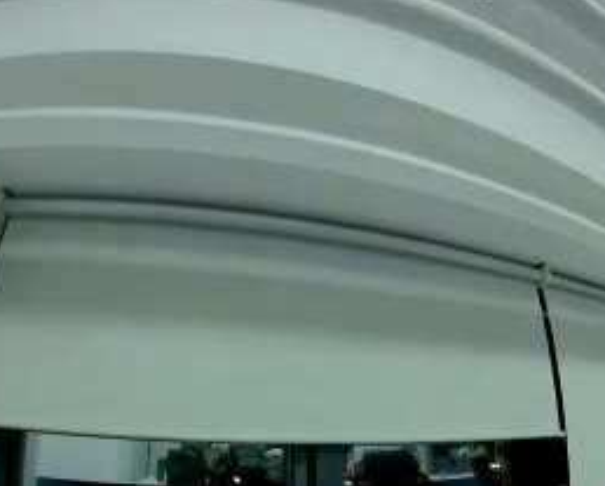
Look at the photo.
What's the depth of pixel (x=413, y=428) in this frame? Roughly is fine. 79 centimetres
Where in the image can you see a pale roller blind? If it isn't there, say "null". (x=256, y=329)
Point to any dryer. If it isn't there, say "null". null
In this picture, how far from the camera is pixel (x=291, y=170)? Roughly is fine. 89 centimetres
